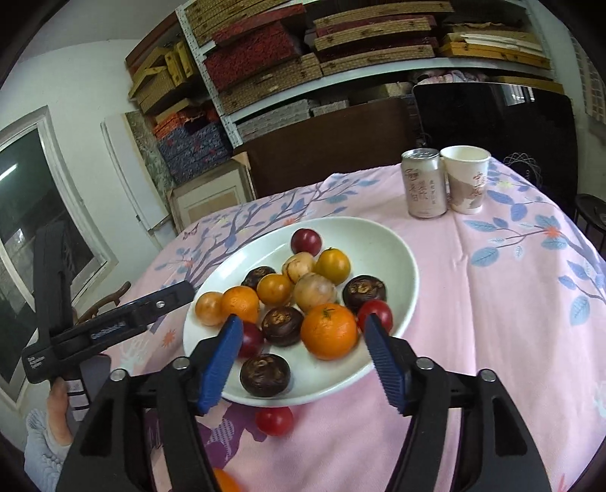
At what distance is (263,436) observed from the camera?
0.478 feet

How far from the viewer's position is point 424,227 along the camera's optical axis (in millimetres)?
286

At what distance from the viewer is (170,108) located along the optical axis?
1113 mm

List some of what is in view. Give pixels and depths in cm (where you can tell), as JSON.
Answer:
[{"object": "white plate", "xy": [383, 242], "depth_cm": 25.1}, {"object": "orange", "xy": [224, 482]}, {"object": "pink drink can", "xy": [424, 184], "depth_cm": 26.7}, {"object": "paper cup", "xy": [464, 177], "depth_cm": 23.4}]

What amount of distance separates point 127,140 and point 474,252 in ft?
5.623

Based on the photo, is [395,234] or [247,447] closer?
[247,447]

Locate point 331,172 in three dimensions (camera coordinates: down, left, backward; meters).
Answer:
(-0.409, -0.127, -1.056)

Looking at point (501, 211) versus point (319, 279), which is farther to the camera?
point (501, 211)

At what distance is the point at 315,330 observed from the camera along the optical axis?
168 millimetres

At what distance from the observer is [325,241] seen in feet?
1.030

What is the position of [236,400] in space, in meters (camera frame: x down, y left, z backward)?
(0.105, 0.050, -0.143)

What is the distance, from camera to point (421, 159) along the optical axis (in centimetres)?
25.3

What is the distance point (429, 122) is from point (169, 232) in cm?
162.7

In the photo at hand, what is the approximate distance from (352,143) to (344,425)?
1059 millimetres

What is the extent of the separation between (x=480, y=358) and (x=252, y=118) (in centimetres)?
132.0

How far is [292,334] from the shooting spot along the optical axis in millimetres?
197

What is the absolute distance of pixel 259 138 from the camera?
1057mm

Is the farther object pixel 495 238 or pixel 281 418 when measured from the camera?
pixel 495 238
